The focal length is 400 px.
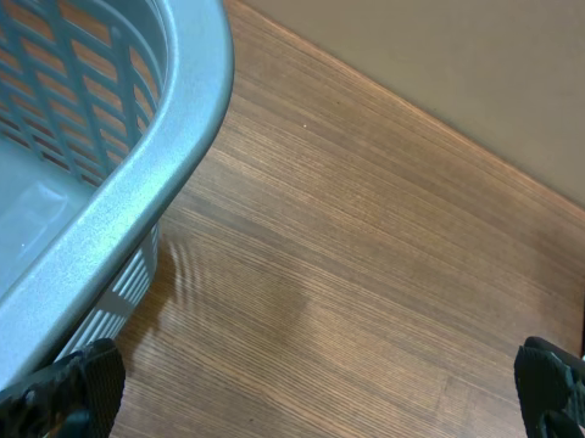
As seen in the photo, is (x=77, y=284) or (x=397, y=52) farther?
(x=397, y=52)

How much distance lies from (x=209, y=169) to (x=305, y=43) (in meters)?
0.21

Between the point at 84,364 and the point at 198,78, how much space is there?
0.270 ft

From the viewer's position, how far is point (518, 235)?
0.46 meters

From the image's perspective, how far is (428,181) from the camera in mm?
457

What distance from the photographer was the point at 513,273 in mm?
439

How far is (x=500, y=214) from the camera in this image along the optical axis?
461 mm

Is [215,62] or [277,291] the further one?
[277,291]

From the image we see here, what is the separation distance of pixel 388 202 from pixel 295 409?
0.762ft

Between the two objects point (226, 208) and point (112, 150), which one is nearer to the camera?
point (112, 150)

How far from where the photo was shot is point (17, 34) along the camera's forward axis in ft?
0.69

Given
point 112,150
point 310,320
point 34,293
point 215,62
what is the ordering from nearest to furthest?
point 34,293 → point 215,62 → point 112,150 → point 310,320

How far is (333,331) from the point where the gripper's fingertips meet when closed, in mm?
298

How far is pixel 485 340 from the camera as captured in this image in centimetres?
40.7

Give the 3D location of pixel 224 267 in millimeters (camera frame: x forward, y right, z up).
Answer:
(383, -64, -46)

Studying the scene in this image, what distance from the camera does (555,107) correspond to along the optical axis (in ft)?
1.29

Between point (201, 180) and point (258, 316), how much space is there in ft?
0.48

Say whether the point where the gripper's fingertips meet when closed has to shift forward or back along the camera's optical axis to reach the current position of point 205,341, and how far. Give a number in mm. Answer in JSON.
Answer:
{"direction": "forward", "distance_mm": 264}

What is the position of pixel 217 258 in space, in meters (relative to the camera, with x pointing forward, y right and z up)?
(0.384, -0.071, -0.038)

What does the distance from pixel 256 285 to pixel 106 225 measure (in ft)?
0.94

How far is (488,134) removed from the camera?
0.47 metres

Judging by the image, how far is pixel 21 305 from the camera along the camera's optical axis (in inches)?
3.72

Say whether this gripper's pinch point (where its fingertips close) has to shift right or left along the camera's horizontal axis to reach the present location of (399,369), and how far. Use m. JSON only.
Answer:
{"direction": "right", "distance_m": 0.099}

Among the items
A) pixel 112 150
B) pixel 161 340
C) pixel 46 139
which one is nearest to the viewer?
pixel 112 150

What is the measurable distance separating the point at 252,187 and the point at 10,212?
0.21 meters

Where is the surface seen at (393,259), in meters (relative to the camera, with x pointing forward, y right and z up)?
(0.417, 0.108, -0.044)

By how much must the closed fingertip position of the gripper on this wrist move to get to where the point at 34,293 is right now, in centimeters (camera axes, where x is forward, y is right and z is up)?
(0.1, -6.6, 1.7)
